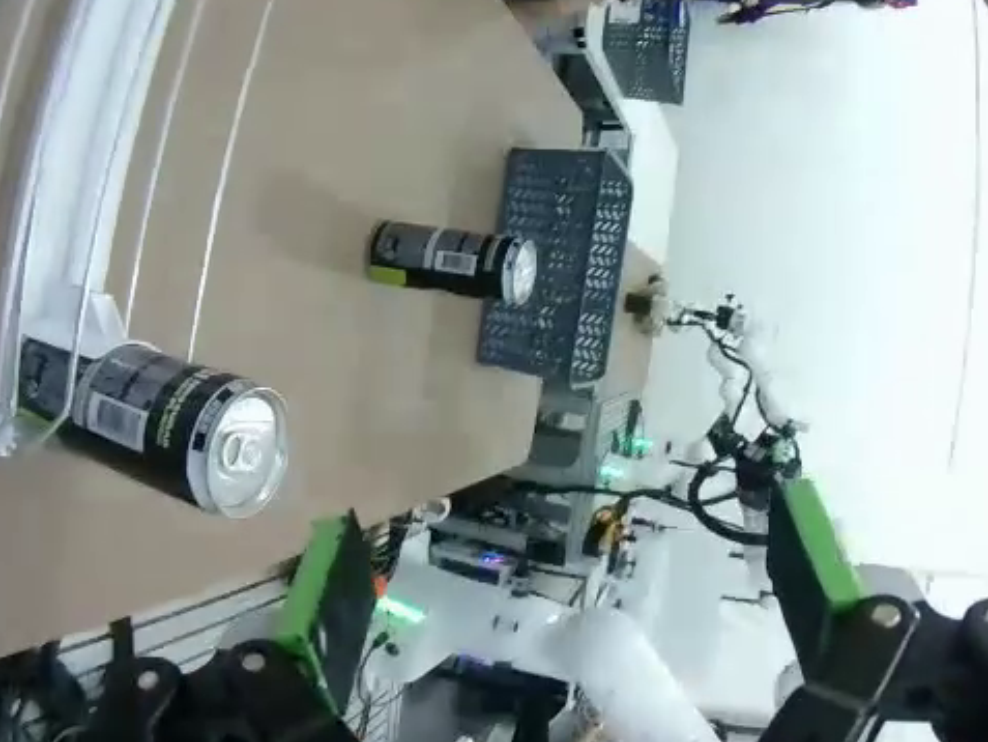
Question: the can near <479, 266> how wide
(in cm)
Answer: about 5.0 cm

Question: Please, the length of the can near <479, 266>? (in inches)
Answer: about 5.9 in

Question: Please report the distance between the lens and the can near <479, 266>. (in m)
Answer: about 0.606 m

